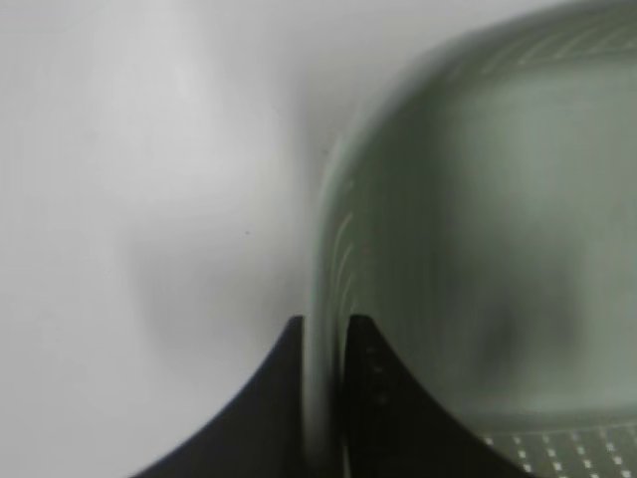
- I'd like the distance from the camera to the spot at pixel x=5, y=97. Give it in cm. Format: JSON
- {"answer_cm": 14.2}
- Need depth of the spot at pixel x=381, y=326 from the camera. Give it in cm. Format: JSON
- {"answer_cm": 17.4}
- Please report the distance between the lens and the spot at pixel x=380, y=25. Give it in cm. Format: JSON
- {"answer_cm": 14.6}
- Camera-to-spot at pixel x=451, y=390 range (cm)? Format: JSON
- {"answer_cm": 18.3}
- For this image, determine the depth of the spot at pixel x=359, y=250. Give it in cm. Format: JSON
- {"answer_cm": 16.7}
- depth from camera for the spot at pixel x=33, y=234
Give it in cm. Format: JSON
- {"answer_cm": 15.4}
